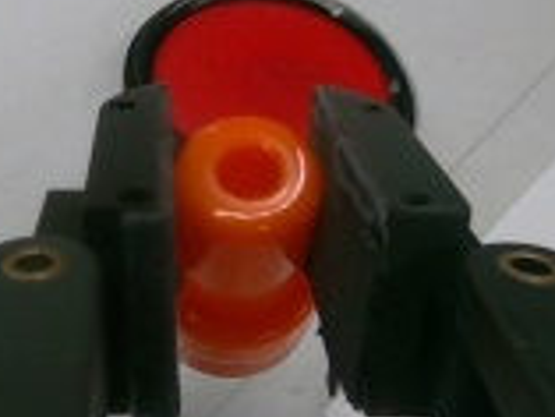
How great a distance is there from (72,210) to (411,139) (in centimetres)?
4.3

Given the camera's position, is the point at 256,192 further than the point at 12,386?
Yes

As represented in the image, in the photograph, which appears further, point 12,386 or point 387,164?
point 387,164

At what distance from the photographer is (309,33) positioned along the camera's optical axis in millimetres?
191

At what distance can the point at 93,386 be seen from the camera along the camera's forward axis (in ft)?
0.204

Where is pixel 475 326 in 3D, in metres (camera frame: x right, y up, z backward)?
(0.019, -0.012, -0.077)

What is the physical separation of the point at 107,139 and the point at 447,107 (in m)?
0.127

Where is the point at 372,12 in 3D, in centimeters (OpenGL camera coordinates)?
(2.6, 5.4, -21.8)

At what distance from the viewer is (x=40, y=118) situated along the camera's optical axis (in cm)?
17.4

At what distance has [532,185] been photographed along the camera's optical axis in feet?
0.637

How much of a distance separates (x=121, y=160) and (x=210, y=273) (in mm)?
22

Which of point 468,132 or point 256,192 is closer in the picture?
point 256,192

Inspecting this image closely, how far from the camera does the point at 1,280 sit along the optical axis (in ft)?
0.234

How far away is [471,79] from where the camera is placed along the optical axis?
0.691 feet

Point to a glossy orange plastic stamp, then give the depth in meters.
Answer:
[245,242], 0.099 meters

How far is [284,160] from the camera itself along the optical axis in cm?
10.3

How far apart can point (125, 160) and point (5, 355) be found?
1.31 inches

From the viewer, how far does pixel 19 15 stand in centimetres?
19.1
